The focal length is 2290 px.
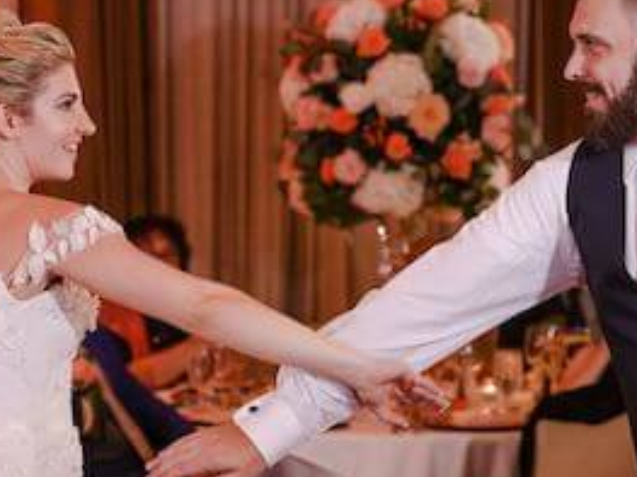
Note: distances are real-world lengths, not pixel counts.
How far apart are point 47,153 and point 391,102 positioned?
9.40ft

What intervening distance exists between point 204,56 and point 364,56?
7.94 feet

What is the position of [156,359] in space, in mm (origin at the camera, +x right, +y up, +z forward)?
(-497, -371, 6984)

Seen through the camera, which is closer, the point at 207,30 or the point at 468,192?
the point at 468,192

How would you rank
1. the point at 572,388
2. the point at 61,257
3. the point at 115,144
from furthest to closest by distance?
1. the point at 115,144
2. the point at 572,388
3. the point at 61,257

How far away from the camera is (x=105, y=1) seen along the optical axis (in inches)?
323

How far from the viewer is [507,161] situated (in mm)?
6708

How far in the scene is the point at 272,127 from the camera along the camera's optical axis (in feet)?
29.9

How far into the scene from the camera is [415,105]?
642cm

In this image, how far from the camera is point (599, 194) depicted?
3493mm

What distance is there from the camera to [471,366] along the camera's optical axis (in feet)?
20.9

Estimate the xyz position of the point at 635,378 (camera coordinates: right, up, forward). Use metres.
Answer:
(0.48, -0.21, 3.47)

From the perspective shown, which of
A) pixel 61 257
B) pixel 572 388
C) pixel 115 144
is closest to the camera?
pixel 61 257

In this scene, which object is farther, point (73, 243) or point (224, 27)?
point (224, 27)

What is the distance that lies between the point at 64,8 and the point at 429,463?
2.77 meters

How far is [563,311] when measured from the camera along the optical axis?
8.42 meters

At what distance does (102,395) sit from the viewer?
5970 millimetres

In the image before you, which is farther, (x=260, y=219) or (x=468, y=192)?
(x=260, y=219)

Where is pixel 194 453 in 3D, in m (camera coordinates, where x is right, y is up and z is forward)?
(-0.19, -0.34, 3.55)

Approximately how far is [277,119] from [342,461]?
10.8ft

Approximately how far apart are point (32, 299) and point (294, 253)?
5.72 metres

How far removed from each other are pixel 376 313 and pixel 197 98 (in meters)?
5.23

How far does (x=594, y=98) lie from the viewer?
3.54m
